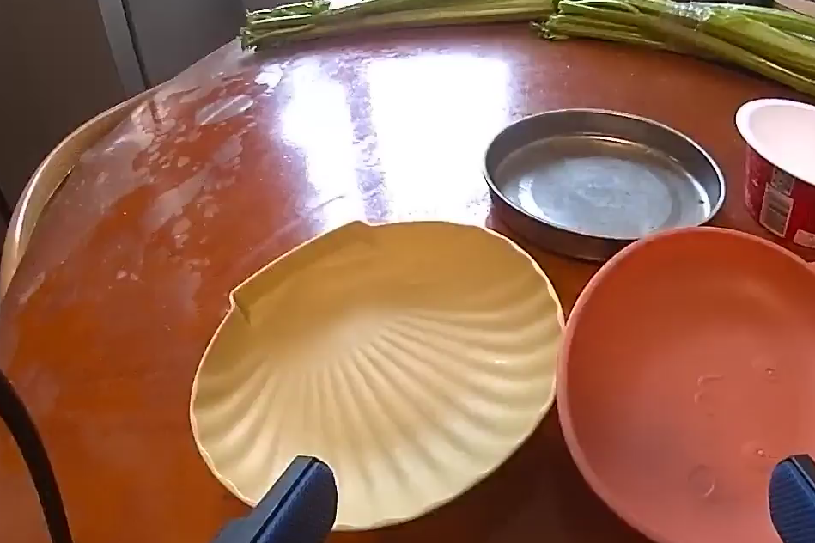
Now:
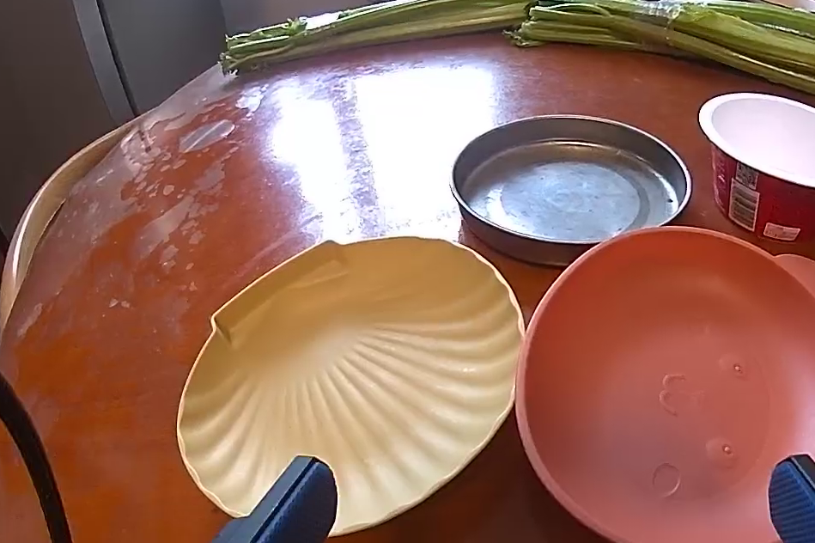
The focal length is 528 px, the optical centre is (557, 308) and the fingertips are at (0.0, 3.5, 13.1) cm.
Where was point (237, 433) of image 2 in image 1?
[253, 417]
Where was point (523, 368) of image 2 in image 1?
[564, 361]
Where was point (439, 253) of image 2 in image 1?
[472, 239]
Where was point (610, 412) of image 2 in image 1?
[648, 411]
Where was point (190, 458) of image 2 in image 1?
[203, 441]
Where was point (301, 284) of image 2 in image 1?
[325, 264]
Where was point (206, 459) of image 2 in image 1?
[220, 442]
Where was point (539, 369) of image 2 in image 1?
[580, 363]
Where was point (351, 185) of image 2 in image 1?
[372, 167]
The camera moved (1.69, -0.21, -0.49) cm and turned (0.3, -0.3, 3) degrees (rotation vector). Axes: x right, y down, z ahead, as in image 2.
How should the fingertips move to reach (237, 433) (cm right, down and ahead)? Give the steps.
Same point in image 1: (253, 417)
Lens distortion: too large to triangulate
Estimated depth ≈ 18.6 cm
Right of the camera ≈ -13.3 cm
Down from the camera ≈ 5.2 cm
From the fingertips = (right, down, depth) − fingertips = (-13.3, 5.2, 18.6) − (0.0, 3.5, 13.1) = (-13.3, 1.7, 5.5) cm
Would the fingertips close on that exact spot? no
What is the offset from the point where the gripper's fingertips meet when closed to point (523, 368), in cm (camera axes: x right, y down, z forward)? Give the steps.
Same point in image 1: (564, 361)
Lens distortion: small
Without the rotation = (564, 361) rotated by (-0.3, 0.3, -3) degrees = (570, 363)
Shift in x = 570 − 523 = 47 px
Pixels from centre = 570 − 557 = 13 px
Depth = (focal length × move right − pixels from centre × move ahead) / shift = (528 × 1.69 − 13 × (-0.49)) / 47 = (892.32 − (-6.37)) / 47 = 898.69 / 47 = 19.1 cm
Right of the camera = (x − centre x) × depth / focal length = (523 − 557) × 19.1 / 528 = -1.2 cm
Down from the camera = (y − centre y) × depth / focal length = (368 − 308) × 19.1 / 528 = 2.2 cm
From the fingertips = (right, down, depth) − fingertips = (-1.2, 2.2, 19.1) − (0.0, 3.5, 13.1) = (-1.2, -1.3, 6.0) cm
Would the fingertips close on that exact spot? no
